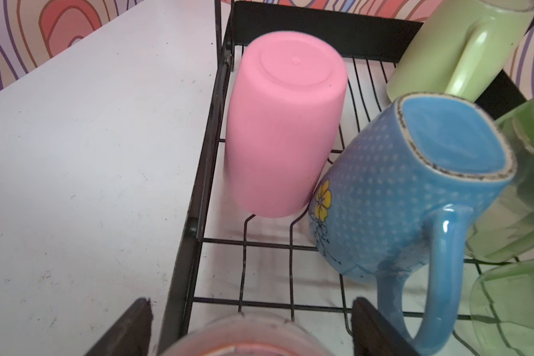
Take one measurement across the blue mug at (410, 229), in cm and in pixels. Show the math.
Real span ≈ 10.9 cm
Edges: (359, 281), (503, 137)
Span in the image = √((503 - 359)² + (281 - 137)²) = 204 px
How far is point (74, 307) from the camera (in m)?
0.186
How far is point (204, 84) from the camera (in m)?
0.324
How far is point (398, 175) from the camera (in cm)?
12.2
